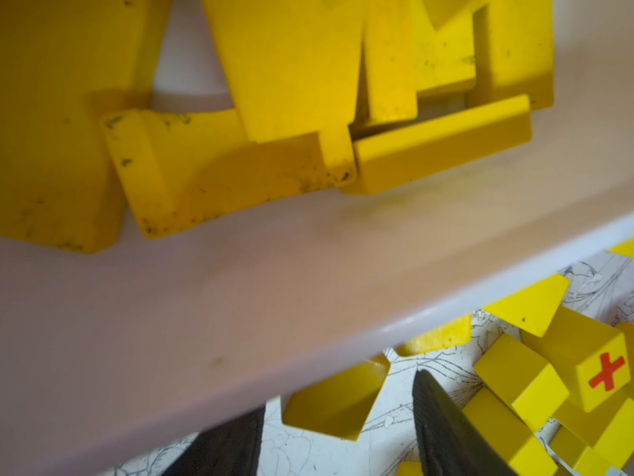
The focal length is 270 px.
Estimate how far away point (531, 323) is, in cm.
12.4
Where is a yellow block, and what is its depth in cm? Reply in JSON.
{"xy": [73, 53], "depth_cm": 6.5}
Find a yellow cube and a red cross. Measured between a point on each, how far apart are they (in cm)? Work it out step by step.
Yellow cube: at (514, 371), depth ≈ 12.4 cm
Red cross: at (604, 377), depth ≈ 12.1 cm
Gap in the image plane ≈ 3.9 cm
Depth gap = 12.4 − 12.1 = 0.3 cm
Distance = √(gap in the image plane² + depth gap²) = √(3.9² + 0.3²) = 3.9 cm
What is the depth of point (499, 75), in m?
0.096
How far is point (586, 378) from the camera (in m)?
0.118
